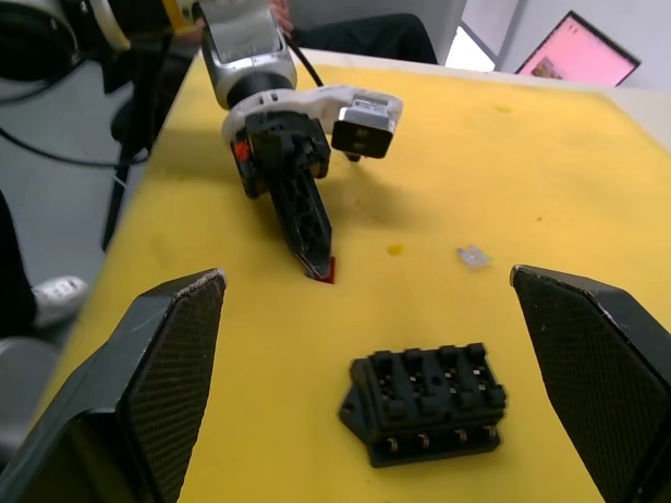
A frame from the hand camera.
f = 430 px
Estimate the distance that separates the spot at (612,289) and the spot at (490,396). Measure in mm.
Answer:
around 125 millimetres
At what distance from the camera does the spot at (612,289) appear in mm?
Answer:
around 76 millimetres
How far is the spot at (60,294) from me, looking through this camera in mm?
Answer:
around 1056 millimetres
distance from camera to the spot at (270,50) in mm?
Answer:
around 288 millimetres
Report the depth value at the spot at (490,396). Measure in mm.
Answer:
around 186 millimetres
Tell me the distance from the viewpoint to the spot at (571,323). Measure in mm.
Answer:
around 80 millimetres
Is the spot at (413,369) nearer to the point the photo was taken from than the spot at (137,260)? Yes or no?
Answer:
yes
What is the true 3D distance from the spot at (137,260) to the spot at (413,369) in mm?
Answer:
around 169 millimetres
